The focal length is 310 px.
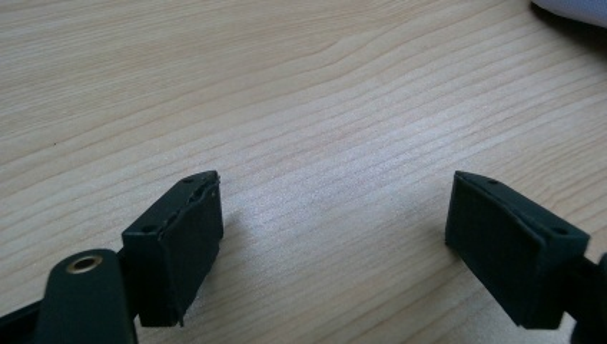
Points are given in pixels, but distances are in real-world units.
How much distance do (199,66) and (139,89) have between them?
0.028m

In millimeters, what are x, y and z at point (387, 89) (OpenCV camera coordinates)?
(36, -36, 135)

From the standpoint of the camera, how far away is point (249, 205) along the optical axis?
110 millimetres

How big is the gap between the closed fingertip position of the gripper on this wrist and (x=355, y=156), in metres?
0.018

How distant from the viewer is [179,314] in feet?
0.217

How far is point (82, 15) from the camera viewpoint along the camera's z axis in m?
0.161

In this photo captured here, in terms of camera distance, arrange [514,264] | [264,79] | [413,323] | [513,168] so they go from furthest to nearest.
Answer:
[264,79], [513,168], [413,323], [514,264]

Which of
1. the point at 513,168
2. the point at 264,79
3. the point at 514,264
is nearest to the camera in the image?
the point at 514,264

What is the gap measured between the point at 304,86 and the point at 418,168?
5.9cm

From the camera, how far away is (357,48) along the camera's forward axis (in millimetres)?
148

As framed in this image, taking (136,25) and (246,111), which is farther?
(136,25)

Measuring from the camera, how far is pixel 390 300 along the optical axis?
9.5cm

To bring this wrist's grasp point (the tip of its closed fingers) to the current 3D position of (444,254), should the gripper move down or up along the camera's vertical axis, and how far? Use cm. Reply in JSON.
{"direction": "down", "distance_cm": 1.9}

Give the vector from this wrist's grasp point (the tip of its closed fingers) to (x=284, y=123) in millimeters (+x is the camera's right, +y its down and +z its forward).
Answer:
(-18, -27, 13)

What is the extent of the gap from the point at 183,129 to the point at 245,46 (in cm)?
5.3

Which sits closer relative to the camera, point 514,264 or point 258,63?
point 514,264

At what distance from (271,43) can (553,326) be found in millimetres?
144

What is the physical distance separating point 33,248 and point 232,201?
0.067m

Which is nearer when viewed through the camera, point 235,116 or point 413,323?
point 413,323

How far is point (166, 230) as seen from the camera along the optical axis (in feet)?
0.208

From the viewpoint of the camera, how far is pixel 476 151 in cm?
12.0

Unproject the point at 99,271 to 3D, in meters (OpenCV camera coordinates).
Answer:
(-0.039, 0.019, 0.059)

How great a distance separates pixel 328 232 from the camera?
10.5 centimetres

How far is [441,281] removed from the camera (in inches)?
3.84

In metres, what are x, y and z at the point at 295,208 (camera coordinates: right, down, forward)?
(-0.003, 0.013, 0.109)

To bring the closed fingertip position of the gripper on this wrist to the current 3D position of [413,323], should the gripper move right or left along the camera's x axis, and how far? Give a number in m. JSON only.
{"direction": "right", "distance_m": 0.023}

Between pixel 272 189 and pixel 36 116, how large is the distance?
0.107 m
